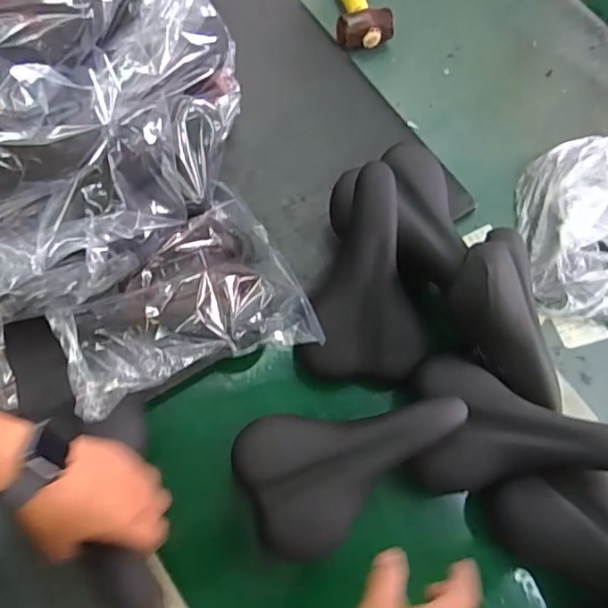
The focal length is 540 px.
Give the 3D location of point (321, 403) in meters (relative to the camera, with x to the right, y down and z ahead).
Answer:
(0.021, 0.133, 0.708)

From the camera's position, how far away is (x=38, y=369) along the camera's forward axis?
640 millimetres

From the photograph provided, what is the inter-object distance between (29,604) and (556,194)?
85.0 cm

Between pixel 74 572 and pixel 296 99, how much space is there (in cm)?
69.4

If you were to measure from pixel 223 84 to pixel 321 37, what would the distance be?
0.700 feet

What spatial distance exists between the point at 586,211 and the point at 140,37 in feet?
1.995

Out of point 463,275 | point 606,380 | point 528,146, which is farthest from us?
point 528,146

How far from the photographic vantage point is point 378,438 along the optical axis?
57.8cm

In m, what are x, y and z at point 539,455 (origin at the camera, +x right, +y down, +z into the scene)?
(0.261, 0.172, 0.621)

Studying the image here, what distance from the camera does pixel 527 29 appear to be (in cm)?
96.9

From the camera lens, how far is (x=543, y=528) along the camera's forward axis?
0.642 meters

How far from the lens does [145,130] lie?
22.49 inches

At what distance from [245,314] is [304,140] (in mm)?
316

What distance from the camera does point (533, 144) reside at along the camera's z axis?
0.878m

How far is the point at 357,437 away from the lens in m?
0.583

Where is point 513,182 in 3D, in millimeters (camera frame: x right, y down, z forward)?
(306, -177, 847)

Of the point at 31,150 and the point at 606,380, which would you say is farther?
the point at 606,380

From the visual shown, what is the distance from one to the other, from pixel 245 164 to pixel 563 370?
518mm

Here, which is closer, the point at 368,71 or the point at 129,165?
the point at 129,165

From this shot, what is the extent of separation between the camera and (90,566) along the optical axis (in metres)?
0.497

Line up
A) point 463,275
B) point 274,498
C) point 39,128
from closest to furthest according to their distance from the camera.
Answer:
1. point 39,128
2. point 274,498
3. point 463,275

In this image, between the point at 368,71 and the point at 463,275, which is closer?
the point at 463,275

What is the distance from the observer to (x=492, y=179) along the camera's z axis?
33.31 inches
